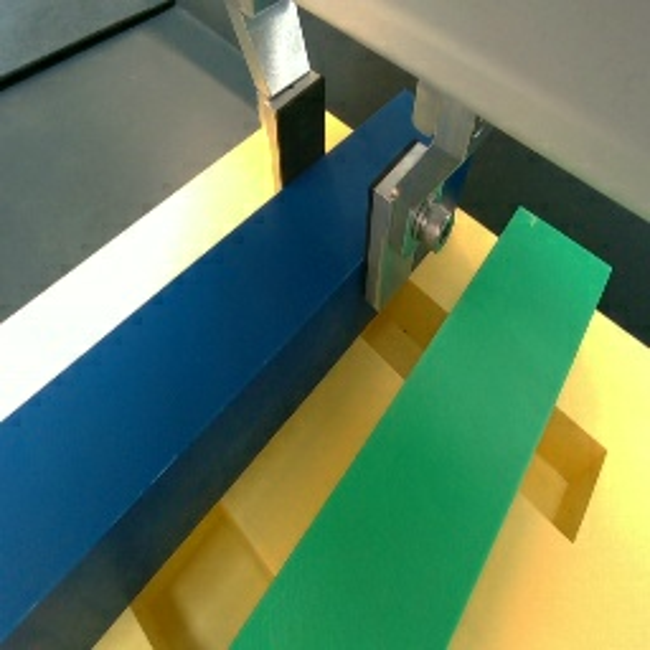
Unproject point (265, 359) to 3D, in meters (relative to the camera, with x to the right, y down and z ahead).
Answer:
(-0.014, 0.007, 0.109)

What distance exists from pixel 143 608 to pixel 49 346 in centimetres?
8.2

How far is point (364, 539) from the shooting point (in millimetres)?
99

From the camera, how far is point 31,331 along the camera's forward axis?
0.152 meters

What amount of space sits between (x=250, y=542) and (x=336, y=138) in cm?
15.9

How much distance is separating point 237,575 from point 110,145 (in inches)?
9.98

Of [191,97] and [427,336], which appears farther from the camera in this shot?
[191,97]

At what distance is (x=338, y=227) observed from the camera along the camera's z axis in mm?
134

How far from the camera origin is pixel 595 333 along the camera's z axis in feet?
0.540

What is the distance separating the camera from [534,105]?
5.8 centimetres

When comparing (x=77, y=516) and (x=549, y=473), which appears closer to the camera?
(x=77, y=516)

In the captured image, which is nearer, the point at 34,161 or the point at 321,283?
the point at 321,283

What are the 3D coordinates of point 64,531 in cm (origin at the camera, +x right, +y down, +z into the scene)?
(-5.6, 3.4, 8.6)

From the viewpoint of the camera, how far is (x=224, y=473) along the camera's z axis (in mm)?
120

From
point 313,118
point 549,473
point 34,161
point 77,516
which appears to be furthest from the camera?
point 34,161

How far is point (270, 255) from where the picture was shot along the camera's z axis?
12.7 cm

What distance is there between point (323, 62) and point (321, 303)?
23.7 centimetres

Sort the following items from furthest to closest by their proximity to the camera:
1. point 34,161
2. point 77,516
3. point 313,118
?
point 34,161
point 313,118
point 77,516

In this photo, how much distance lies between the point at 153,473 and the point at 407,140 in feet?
0.418

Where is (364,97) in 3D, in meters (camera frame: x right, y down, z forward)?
(0.034, -0.126, 0.292)

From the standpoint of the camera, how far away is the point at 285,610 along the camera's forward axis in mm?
91

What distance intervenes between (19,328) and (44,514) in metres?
0.091

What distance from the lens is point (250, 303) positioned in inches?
4.63
